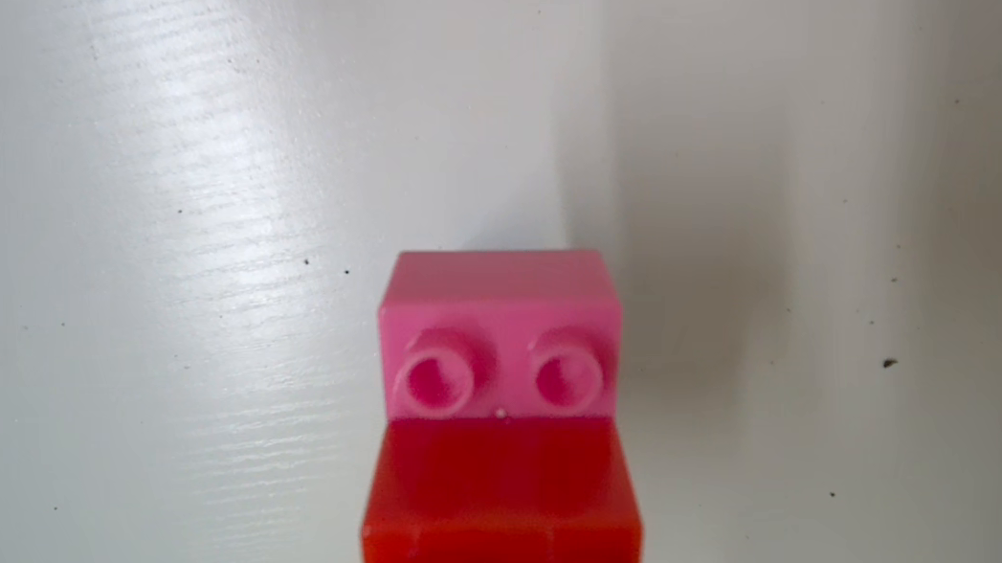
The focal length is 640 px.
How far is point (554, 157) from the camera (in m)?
0.172
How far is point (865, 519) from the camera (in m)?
0.221
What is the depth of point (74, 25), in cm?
15.6
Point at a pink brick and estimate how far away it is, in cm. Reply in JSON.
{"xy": [500, 325], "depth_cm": 8.5}
